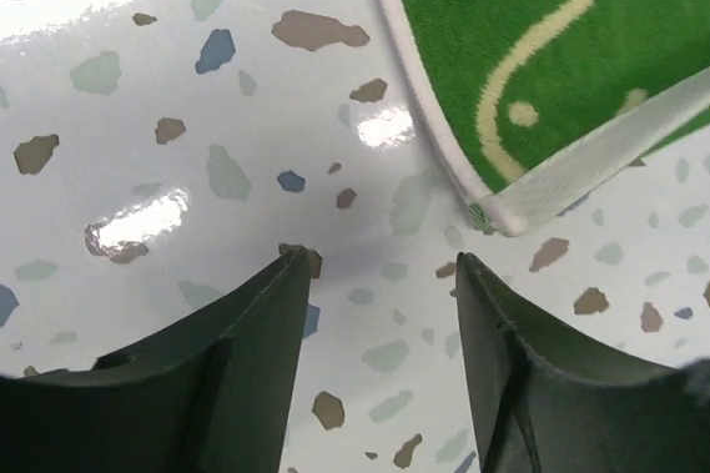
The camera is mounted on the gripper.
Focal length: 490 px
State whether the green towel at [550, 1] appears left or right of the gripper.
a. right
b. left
a
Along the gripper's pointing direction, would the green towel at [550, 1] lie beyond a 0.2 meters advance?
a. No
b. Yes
a
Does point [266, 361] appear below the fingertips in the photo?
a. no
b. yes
b
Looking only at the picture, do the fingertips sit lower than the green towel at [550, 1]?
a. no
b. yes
b
